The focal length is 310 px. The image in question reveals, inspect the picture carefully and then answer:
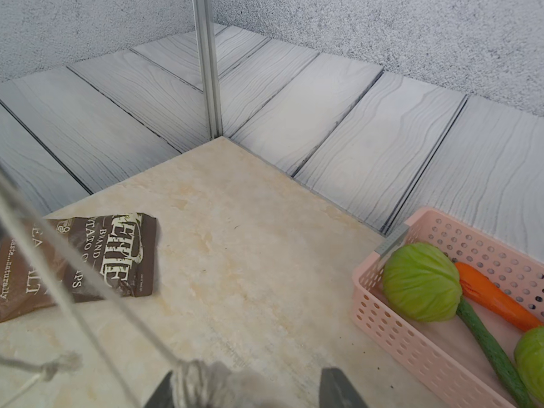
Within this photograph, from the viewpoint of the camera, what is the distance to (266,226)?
1.815ft

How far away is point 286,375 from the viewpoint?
14.89 inches

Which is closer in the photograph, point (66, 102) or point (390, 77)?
point (66, 102)

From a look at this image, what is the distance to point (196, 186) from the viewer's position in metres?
0.624

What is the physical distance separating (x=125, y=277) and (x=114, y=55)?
490mm

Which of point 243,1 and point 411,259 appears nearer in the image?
point 411,259

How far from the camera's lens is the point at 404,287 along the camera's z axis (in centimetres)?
40.1

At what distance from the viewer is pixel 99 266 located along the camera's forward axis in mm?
435

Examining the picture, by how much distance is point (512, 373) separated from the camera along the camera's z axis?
14.45 inches

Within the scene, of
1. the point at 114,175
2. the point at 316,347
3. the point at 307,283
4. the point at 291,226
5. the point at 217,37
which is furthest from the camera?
the point at 217,37

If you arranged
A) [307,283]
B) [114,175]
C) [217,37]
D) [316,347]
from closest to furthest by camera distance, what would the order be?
1. [316,347]
2. [307,283]
3. [114,175]
4. [217,37]

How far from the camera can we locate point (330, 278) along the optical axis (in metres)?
0.481

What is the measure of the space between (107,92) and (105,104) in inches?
1.57

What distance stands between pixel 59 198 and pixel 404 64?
77.6 centimetres

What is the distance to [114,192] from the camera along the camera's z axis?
1.965 feet

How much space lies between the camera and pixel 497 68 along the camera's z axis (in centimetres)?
56.6

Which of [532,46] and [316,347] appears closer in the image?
[316,347]

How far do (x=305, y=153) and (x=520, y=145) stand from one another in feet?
1.190

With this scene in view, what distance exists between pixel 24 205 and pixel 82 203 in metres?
0.606

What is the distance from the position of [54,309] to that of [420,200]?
1.912ft

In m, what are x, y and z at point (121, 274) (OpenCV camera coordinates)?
(-0.221, 0.096, 0.433)

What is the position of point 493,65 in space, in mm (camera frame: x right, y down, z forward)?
(390, -230, 568)

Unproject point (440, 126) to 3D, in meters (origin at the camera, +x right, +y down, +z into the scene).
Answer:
(0.310, -0.135, 0.588)
